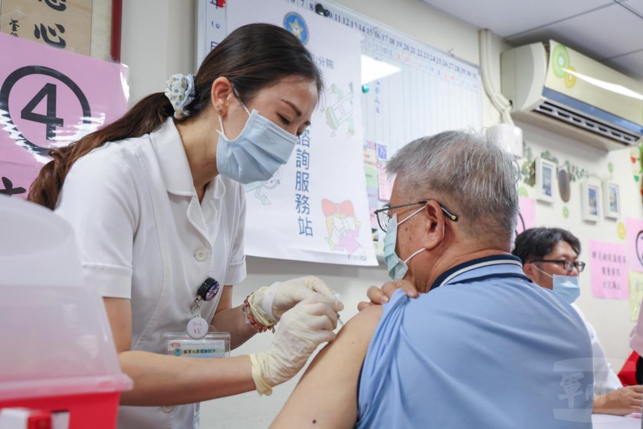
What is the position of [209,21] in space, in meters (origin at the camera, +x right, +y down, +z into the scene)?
(-0.40, -0.69, 2.07)

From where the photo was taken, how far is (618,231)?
420 centimetres

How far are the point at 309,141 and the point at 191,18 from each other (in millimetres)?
654

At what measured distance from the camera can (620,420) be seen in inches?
71.7

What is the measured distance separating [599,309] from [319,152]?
8.23 feet

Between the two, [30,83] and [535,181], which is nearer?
[30,83]

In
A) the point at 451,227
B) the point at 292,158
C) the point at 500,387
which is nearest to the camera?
the point at 500,387

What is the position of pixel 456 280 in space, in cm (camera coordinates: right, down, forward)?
(25, 12, 108)

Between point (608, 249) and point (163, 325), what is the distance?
3.66 meters

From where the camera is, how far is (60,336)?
0.47 m

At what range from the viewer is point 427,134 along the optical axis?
2.97 meters

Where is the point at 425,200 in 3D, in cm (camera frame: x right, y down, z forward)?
(21, -3, 117)

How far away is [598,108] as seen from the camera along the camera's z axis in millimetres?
3609

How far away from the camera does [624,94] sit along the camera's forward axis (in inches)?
149

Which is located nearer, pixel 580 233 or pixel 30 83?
pixel 30 83

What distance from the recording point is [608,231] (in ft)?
13.5

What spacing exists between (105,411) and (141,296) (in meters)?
0.77

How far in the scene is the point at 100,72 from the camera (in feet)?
5.84

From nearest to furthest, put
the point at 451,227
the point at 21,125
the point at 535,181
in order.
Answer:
1. the point at 451,227
2. the point at 21,125
3. the point at 535,181

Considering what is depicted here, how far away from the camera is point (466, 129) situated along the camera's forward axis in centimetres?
127

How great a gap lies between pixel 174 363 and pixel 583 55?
3.37m

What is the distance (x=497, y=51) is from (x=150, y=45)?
2277 mm
